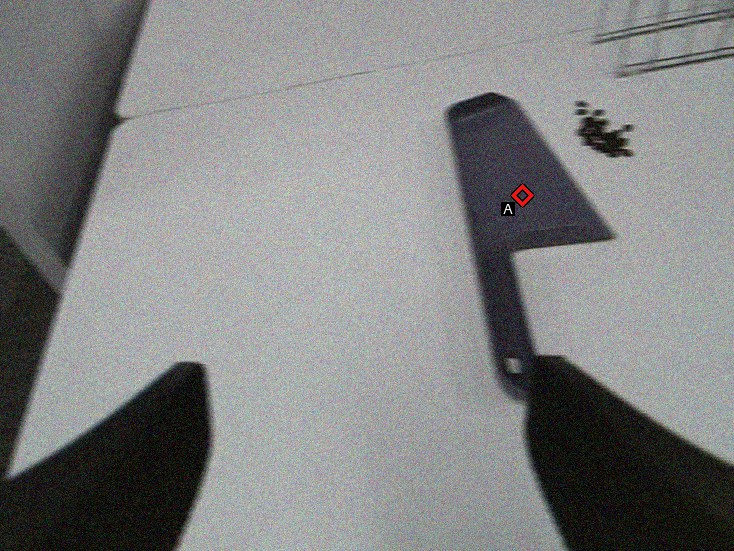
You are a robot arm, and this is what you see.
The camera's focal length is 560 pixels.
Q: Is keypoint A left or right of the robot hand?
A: right
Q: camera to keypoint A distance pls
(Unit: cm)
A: 50.0 centimetres
